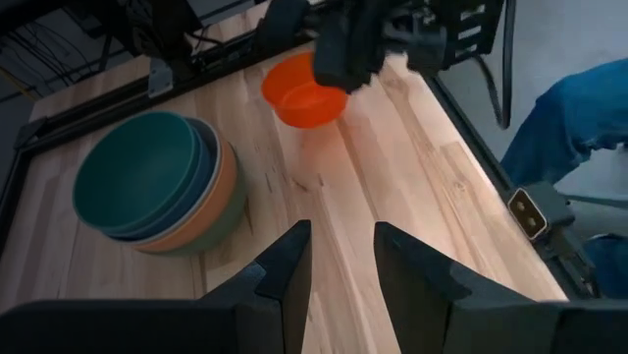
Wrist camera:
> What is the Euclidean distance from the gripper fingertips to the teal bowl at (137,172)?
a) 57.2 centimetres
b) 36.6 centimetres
b) 36.6 centimetres
